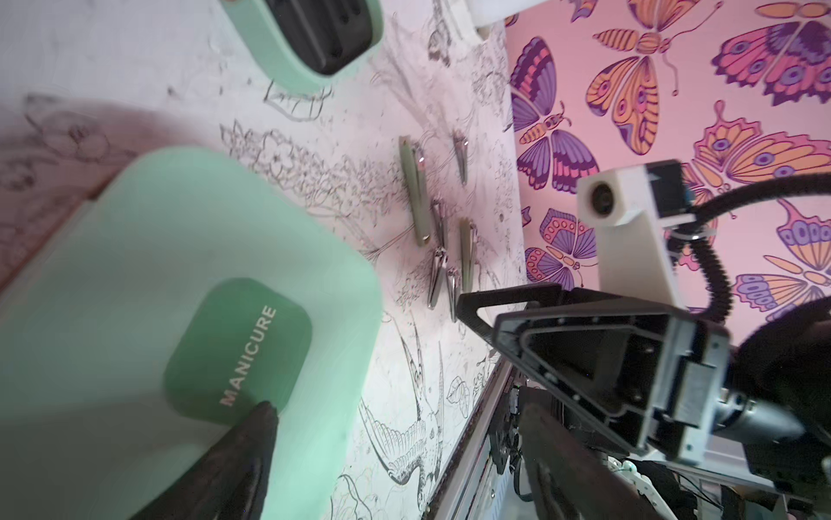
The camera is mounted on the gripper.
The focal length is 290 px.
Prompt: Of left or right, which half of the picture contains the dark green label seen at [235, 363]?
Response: left

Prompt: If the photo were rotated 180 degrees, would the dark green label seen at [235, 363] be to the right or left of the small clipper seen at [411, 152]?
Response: right

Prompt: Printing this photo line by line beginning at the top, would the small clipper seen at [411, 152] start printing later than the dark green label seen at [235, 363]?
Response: no

